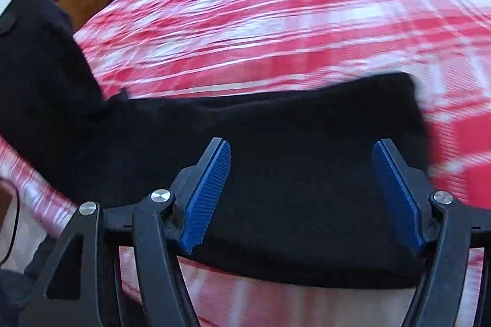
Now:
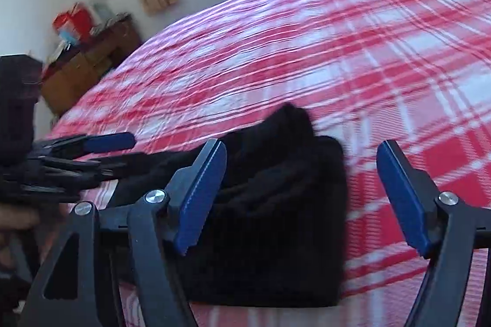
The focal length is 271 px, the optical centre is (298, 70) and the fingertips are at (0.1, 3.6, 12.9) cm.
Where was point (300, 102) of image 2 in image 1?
[349, 35]
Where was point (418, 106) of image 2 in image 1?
[489, 60]
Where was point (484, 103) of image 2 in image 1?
out of view
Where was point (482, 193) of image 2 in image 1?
out of view
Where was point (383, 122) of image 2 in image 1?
[453, 70]
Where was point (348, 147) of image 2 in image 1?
[420, 90]
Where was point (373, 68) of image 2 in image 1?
[430, 13]
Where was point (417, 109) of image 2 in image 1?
[489, 64]
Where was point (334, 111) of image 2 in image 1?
[394, 49]
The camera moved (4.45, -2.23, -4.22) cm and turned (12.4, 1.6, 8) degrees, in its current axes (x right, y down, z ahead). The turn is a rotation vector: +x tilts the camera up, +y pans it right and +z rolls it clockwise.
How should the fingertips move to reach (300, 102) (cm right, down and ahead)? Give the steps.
Same point in image 1: (349, 35)
Lens distortion: small
Corrected for the turn = (349, 35) rotated by (-12.4, -1.6, -8) degrees = (340, 88)
Disparity in x = 340 - 300 = 40 px
Pixels from centre = 340 - 298 = 42 px
Depth = (focal length * move right - pixels from centre * move ahead) / disparity = (271 * 4.45 - 42 * (-4.22)) / 40 = (1205.95 - (-177.24)) / 40 = 1383.19 / 40 = 34.6 cm
Right of the camera = (x - centre x) * depth / focal length = (300 - 298) * 34.6 / 271 = 0.3 cm
Down from the camera = (y - centre y) * depth / focal length = (102 - 70) * 34.6 / 271 = 4.1 cm
Offset = (right, down, depth) - fingertips = (0.3, 4.1, 34.6) - (0.1, 3.6, 12.9) = (0.2, 0.5, 21.7) cm
Is that point where the fingertips would close? no
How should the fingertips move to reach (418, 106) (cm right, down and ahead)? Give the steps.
Same point in image 1: (489, 60)
Lens distortion: too large to triangulate
Depth by eye ~ 23.1 cm
Right of the camera ~ 11.0 cm
Down from the camera ~ 3.2 cm
Offset = (right, down, depth) - fingertips = (11.0, 3.2, 23.1) - (0.1, 3.6, 12.9) = (10.9, -0.4, 10.2) cm
Is that point where the fingertips would close? no
